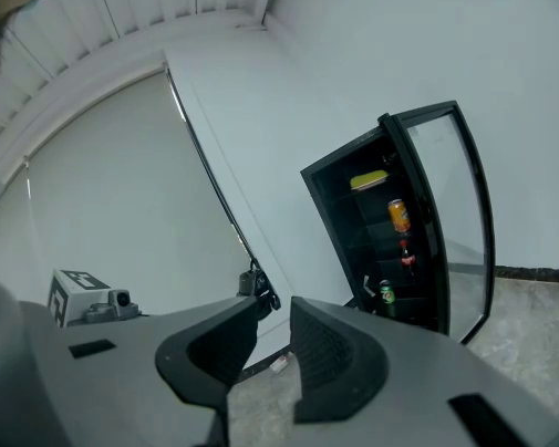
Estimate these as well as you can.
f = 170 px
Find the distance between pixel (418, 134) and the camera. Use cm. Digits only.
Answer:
35.4
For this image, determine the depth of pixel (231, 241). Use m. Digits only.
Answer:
1.173
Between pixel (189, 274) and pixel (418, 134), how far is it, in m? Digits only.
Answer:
1.403
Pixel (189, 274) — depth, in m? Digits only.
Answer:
1.081
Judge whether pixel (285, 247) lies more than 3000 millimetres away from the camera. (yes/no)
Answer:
no
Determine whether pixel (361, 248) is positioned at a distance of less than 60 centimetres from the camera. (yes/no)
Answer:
no
